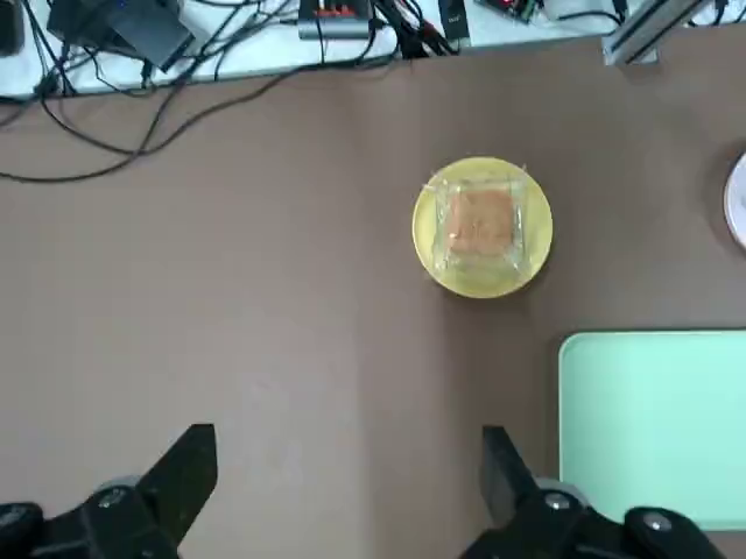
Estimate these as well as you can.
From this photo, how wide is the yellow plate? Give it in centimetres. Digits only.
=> 18.5
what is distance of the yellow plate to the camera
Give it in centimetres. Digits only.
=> 60.5
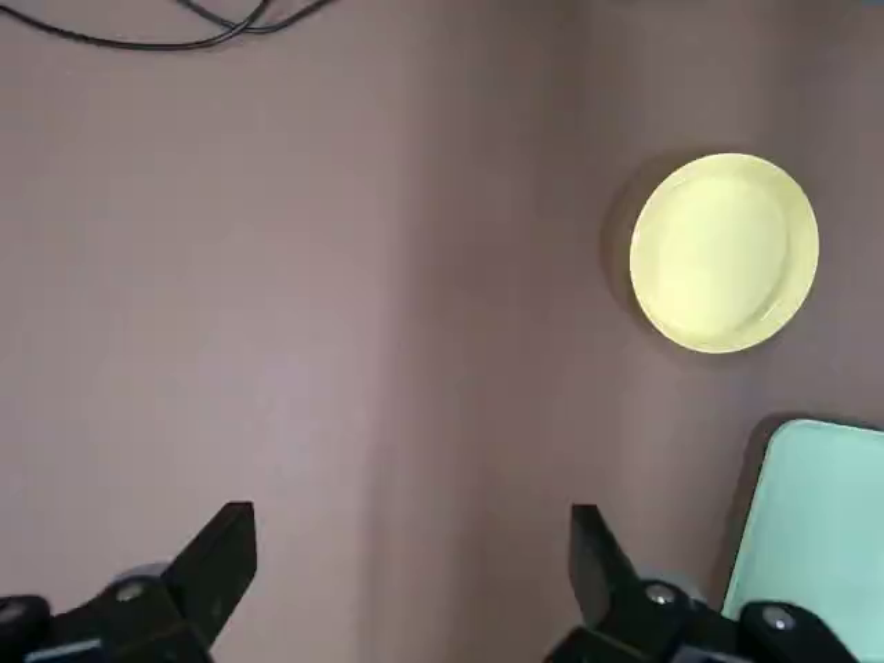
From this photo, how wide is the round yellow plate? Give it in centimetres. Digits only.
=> 18.4
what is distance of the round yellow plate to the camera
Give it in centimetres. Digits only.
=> 51.3
